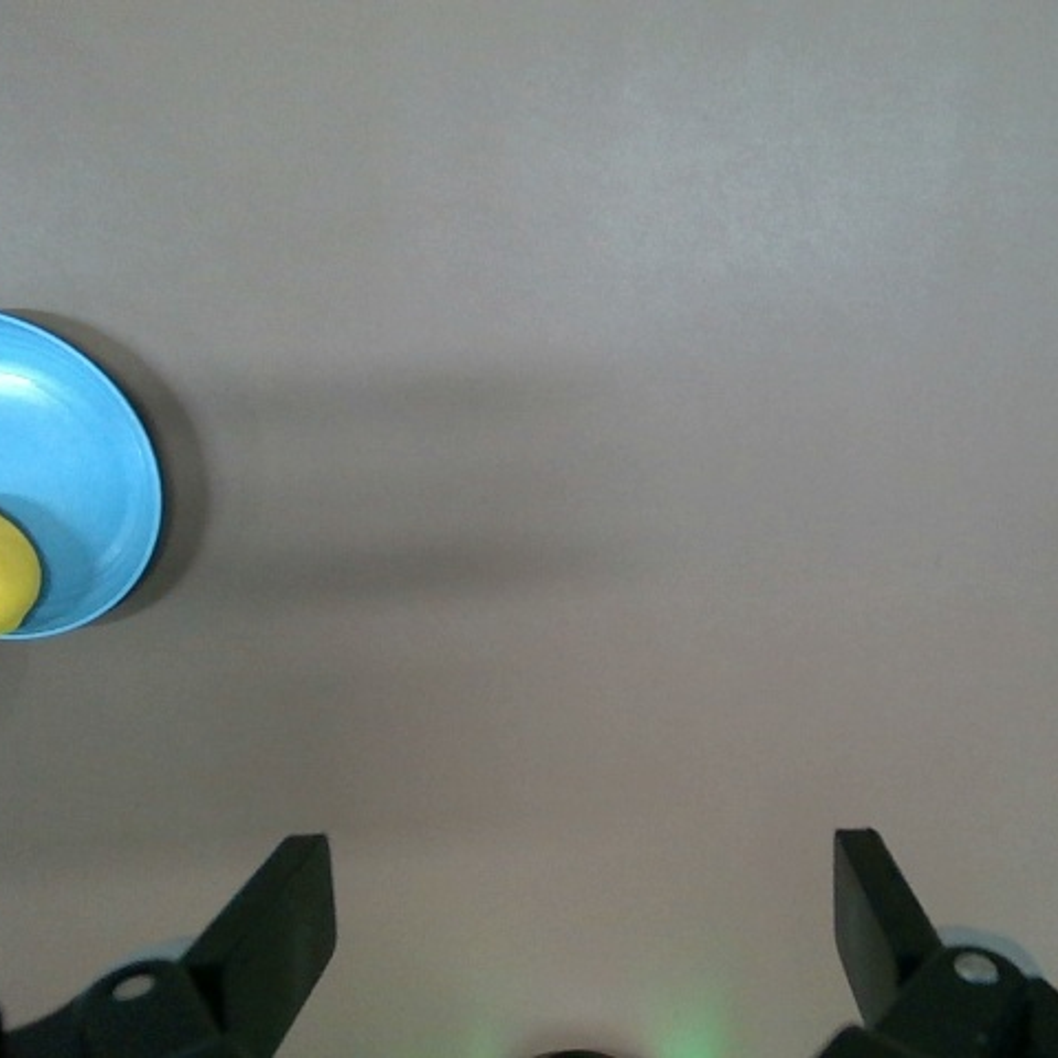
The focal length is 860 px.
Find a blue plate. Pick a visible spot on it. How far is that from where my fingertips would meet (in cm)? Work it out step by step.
Where the fingertips would meet: at (586, 843), depth ~ 16.4 cm
Blue plate: at (42, 441), depth ~ 50.3 cm
Ahead = object depth - fingertip depth = 50.3 - 16.4 = 33.9 cm
Right of the fingertips ~ -34.6 cm
Down from the fingertips ~ -11.4 cm
Total distance = sqrt(ahead**2 + right**2 + down**2) = sqrt(33.9**2 + (-34.6)**2 + (-11.4)**2) = 49.8 cm
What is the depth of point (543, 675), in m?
0.571
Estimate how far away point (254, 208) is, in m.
0.484
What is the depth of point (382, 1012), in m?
0.636
